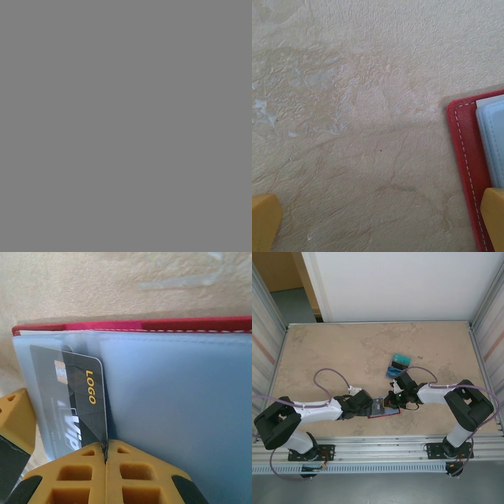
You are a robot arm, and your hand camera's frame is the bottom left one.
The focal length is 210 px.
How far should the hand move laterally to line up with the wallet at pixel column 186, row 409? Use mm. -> Approximately 25 mm right.
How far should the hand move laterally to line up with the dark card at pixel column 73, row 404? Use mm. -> Approximately 17 mm left.
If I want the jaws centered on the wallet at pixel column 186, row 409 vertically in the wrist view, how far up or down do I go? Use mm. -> Estimate: 34 mm up.
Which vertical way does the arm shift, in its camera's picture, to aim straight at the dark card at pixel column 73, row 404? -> It has to go up to point at the dark card at pixel column 73, row 404.
